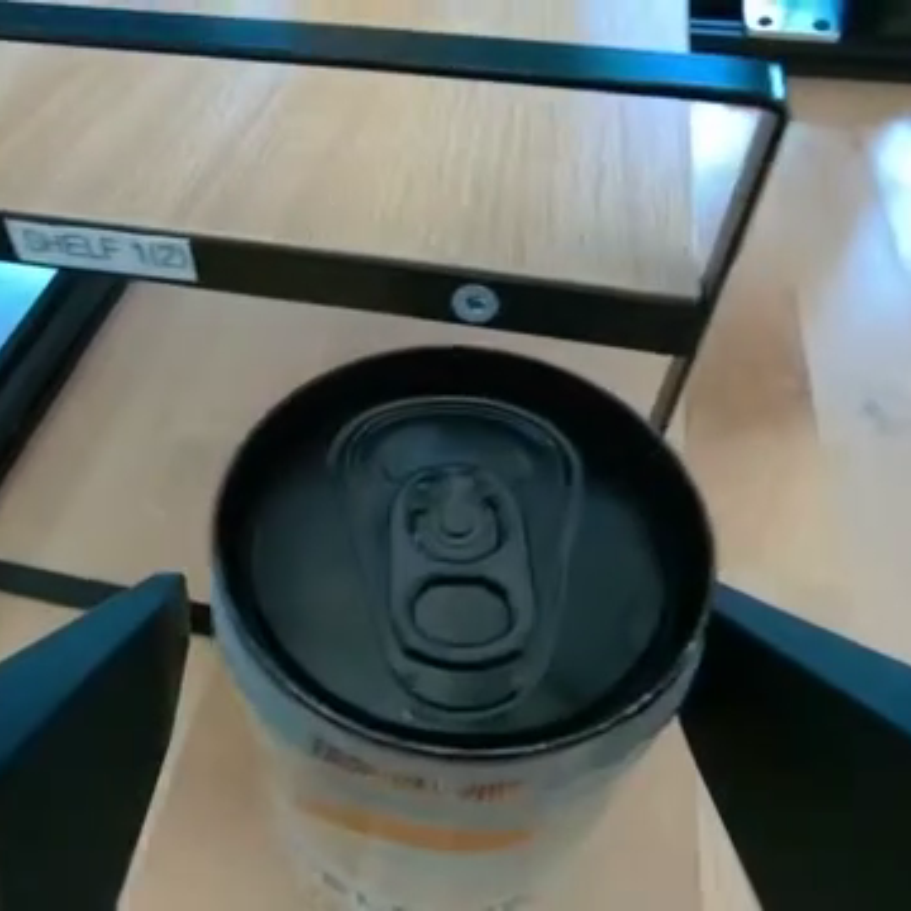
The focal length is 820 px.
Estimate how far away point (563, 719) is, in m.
0.076
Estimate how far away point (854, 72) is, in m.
0.462
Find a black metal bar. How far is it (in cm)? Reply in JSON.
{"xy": [727, 79], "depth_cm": 10.2}
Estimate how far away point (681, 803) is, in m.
0.214
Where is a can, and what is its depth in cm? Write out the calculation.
Position in the image: (464, 540)
Endpoints: (216, 628), (702, 628)
Size in pixels = 702 - 216 = 486 px
Actual size ≈ 4.7 cm
Distance from the camera = focal length * actual size / size in pixels = 820 * 4.7 / 486 = 7.9 cm
